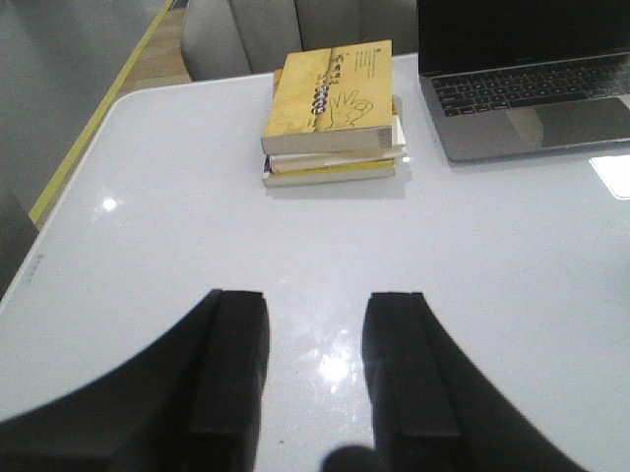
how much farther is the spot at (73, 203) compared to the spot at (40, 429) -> 532 mm
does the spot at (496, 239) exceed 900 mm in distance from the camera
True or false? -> False
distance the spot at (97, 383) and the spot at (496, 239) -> 438 mm
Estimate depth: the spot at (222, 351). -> 92 mm
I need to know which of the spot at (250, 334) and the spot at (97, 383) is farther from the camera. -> The spot at (250, 334)
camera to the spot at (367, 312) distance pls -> 109 mm
